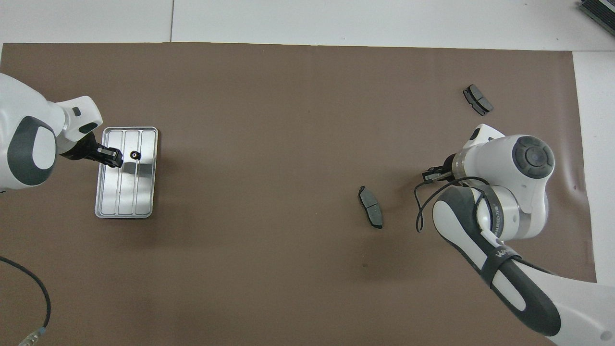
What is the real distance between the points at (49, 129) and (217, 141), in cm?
38.4
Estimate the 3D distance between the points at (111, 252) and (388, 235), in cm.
71.1
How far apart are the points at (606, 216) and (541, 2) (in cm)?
63.0
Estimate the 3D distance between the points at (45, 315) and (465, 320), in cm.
104.6
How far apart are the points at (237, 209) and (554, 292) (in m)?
0.67
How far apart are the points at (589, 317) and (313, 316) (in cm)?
58.0
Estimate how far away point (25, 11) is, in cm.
94.6
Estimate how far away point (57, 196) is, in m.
0.86
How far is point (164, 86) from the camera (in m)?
0.91
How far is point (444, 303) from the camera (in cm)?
84.0
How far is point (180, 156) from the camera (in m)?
0.88
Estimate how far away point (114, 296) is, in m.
0.82
